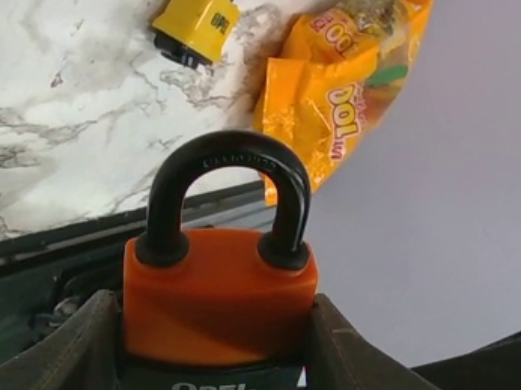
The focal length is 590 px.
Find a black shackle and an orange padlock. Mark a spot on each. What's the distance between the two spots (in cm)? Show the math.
Black shackle: pixel (161, 244), depth ~ 12.2 cm
Orange padlock: pixel (217, 300), depth ~ 12.1 cm
Difference across the image ~ 1.6 cm
Depth difference = 12.2 - 12.1 = 0.1 cm
Straight-line distance = sqrt(difference across the image**2 + depth difference**2) = sqrt(1.6**2 + 0.1**2) = 1.6 cm
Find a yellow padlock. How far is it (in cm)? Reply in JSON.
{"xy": [201, 14], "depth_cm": 31.0}
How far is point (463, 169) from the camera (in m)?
0.65
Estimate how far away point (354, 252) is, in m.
0.74
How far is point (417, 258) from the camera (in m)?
0.69
